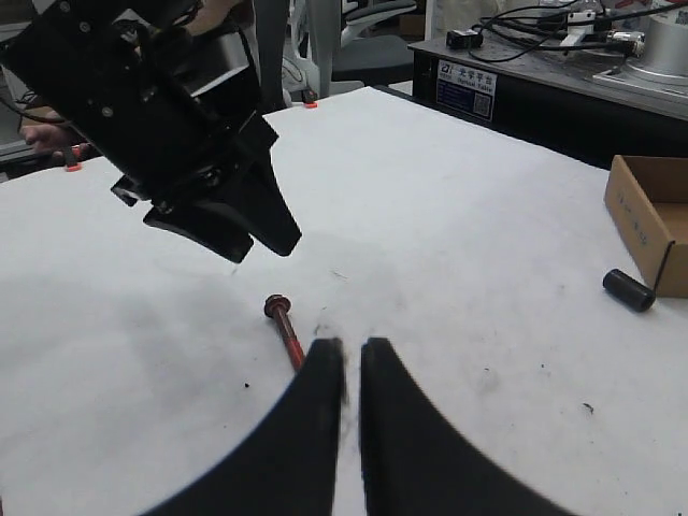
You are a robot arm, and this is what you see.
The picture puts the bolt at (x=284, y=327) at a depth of 0.38 metres.
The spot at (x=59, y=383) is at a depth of 0.35 metres.
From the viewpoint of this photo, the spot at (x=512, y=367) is 0.35 metres away.
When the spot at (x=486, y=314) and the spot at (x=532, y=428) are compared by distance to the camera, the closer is the spot at (x=532, y=428).
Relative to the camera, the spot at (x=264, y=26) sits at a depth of 1.19 metres.
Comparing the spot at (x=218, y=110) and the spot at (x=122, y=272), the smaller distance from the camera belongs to the spot at (x=218, y=110).
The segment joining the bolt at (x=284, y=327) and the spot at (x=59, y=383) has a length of 0.15 metres.
